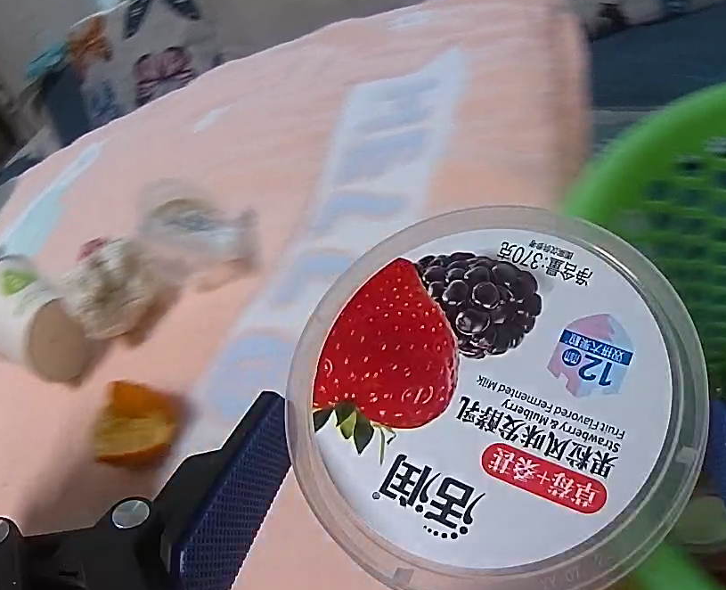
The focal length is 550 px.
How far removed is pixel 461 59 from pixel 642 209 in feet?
0.69

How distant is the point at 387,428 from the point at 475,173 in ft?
0.63

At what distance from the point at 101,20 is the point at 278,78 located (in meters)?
1.10

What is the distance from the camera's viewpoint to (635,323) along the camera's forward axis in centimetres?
9.9

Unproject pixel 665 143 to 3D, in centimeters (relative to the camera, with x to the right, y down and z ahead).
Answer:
(13.0, -6.6, 20.5)

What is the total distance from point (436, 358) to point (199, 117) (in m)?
0.49

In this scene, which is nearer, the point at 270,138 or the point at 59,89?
the point at 270,138

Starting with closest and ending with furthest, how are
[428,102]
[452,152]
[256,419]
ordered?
[256,419], [452,152], [428,102]

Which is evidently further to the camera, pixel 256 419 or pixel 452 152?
pixel 452 152

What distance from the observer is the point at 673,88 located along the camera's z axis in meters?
0.72

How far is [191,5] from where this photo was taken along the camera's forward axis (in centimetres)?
118.0

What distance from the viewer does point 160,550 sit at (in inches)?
2.96

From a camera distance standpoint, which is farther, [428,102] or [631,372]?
[428,102]

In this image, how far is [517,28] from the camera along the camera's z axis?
36.8 cm

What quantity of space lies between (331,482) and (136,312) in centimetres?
23.0

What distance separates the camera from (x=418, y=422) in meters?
0.11

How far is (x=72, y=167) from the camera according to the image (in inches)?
25.58

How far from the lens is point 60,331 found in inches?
11.66

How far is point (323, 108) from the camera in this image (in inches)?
15.89

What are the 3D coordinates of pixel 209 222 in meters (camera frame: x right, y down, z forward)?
(-0.090, -0.040, 0.309)

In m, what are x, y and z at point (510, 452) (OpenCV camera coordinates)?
(0.026, 0.030, 0.097)

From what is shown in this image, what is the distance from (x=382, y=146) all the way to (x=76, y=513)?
0.902ft

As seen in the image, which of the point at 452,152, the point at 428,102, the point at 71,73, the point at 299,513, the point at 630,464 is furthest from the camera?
the point at 71,73
